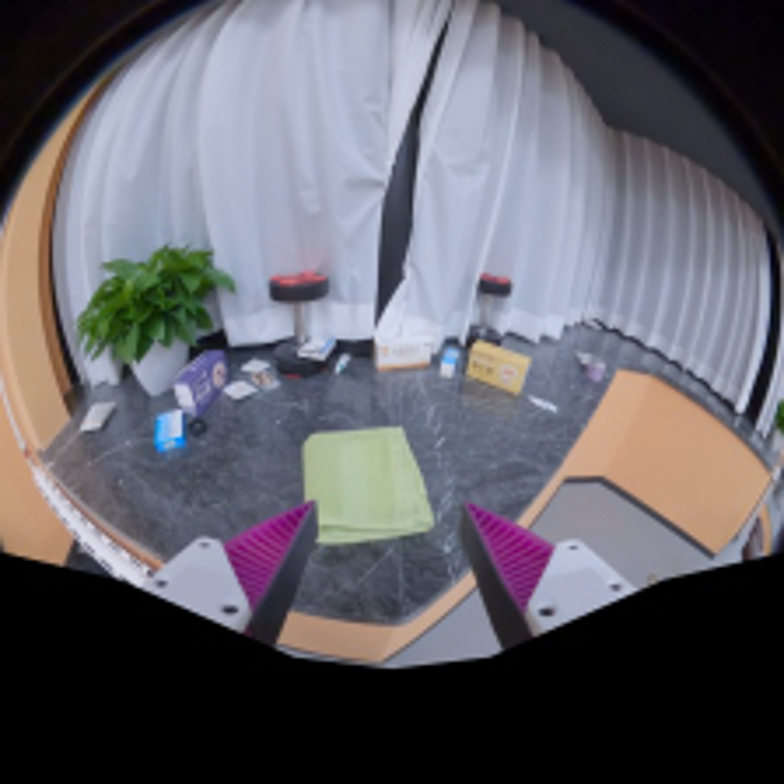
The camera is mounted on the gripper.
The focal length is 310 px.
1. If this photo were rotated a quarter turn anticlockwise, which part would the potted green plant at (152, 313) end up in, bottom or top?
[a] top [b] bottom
b
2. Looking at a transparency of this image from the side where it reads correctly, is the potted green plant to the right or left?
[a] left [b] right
a
